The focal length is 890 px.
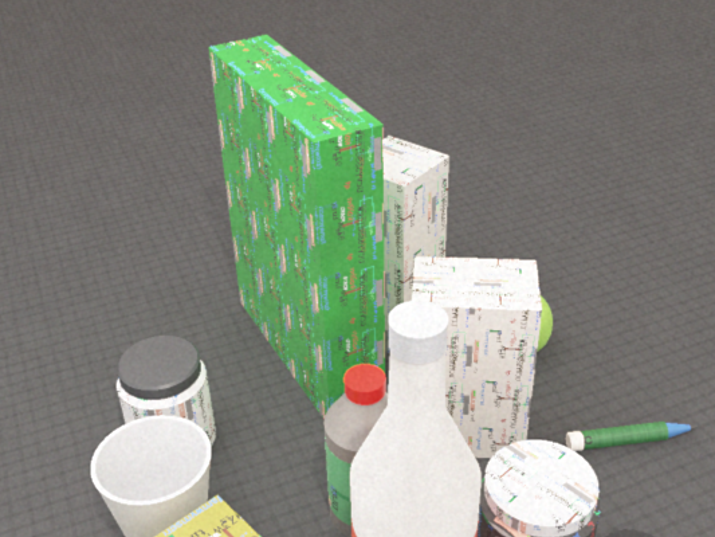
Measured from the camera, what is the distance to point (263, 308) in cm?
88.9

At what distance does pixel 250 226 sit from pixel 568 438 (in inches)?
13.76

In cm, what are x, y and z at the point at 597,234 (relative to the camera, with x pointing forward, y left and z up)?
(105.9, -28.5, 4.1)

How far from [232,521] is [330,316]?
0.18m

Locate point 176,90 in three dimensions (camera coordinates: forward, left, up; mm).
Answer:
(1434, 292, 287)

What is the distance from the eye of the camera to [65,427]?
0.82 metres

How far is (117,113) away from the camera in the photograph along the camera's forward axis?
53.91 inches

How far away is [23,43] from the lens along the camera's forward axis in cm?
162.5

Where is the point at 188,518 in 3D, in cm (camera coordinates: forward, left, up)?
(64.3, 12.2, -18.1)

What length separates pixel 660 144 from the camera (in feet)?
4.07

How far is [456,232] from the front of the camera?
1069 millimetres

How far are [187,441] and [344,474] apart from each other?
135 millimetres

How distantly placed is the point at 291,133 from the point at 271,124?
41 millimetres

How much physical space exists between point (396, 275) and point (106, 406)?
0.984 feet

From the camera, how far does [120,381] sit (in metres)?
0.73

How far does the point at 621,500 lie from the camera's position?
0.73 meters

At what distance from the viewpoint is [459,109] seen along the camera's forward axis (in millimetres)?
1350
